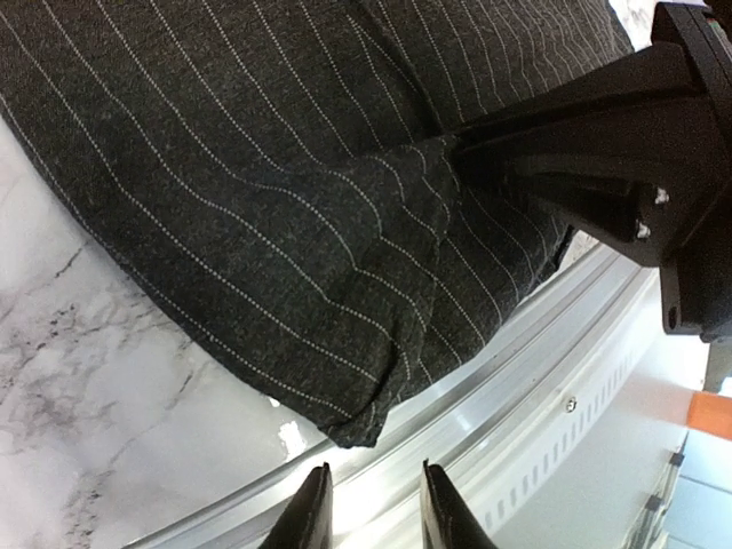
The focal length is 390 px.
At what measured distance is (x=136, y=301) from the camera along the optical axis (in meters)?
0.084

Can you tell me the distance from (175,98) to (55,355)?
0.230 ft

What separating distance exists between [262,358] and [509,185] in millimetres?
92

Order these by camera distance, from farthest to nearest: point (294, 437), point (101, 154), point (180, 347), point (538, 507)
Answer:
1. point (538, 507)
2. point (294, 437)
3. point (180, 347)
4. point (101, 154)

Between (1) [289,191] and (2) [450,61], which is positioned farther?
(2) [450,61]

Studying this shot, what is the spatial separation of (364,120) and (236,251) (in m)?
0.053

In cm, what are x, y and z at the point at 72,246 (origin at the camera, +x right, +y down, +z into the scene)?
(-7.3, -0.9, 7.4)

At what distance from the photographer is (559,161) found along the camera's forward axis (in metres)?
0.092

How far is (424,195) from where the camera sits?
110 millimetres

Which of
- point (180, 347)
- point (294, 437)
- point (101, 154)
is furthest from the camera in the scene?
point (294, 437)

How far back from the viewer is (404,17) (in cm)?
10.4

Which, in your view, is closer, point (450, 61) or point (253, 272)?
point (253, 272)

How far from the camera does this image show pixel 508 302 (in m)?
0.129

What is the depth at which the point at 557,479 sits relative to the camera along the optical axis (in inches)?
8.49

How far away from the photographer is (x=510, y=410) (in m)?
0.171

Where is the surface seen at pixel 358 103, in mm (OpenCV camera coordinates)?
(-4, -52, 104)

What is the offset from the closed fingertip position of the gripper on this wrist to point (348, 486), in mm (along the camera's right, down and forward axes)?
(-10, 21, 33)

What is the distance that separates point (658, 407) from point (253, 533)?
449mm

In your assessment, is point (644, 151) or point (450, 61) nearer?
point (644, 151)

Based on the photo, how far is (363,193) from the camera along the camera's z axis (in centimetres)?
9.7

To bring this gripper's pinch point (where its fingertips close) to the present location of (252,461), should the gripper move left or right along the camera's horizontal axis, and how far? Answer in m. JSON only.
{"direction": "left", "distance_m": 0.038}

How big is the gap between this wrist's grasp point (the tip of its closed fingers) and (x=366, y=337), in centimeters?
3.9

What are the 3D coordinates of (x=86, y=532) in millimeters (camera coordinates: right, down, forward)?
(-86, 75, 76)

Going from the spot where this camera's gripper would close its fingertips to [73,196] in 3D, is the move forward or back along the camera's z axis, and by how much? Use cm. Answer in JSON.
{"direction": "back", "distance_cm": 2.4}

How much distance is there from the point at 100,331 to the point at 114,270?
16 millimetres

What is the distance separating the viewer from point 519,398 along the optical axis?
0.174m

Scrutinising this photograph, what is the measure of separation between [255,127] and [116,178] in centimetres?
3.7
